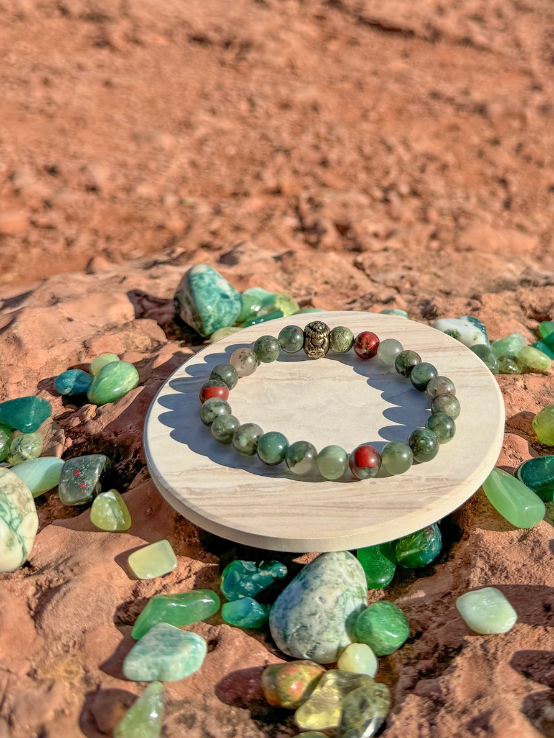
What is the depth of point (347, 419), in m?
0.240
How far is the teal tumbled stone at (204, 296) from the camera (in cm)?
30.2
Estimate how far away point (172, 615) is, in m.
0.210
